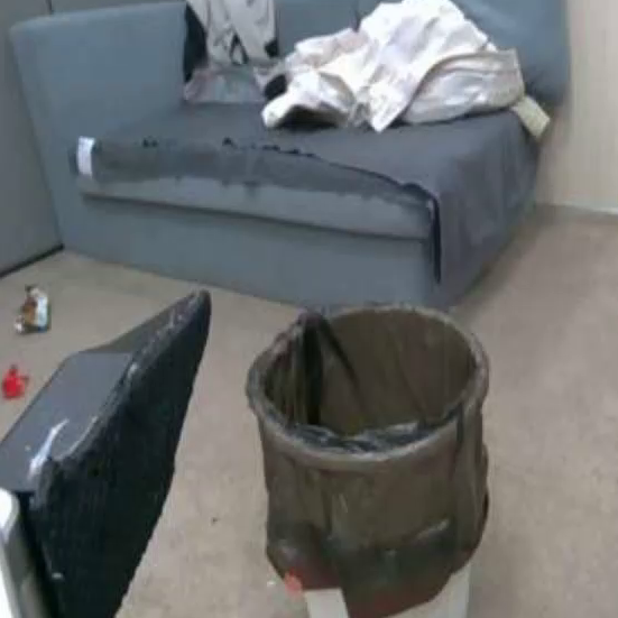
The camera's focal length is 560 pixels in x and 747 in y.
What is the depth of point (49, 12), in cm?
179.7
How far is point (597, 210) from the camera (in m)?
1.69
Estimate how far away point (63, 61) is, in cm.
166.6
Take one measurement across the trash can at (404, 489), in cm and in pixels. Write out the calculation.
Actual size: about 22.3 cm
Edge pixels: (266, 489), (486, 489)
Size in the image = 486 - 266 = 220 px
